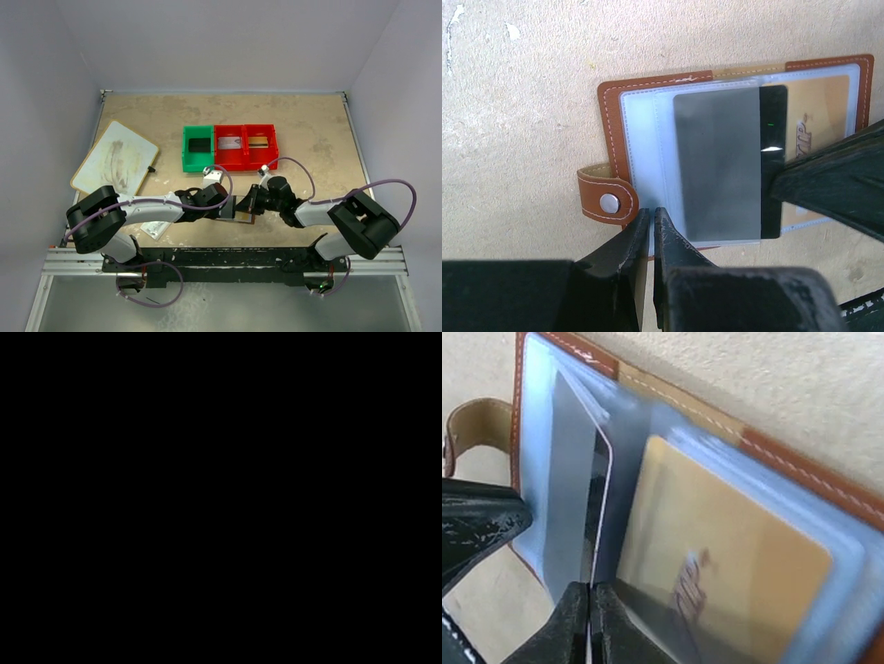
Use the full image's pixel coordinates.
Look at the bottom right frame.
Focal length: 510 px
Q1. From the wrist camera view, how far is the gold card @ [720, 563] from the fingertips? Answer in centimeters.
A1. about 4 centimeters

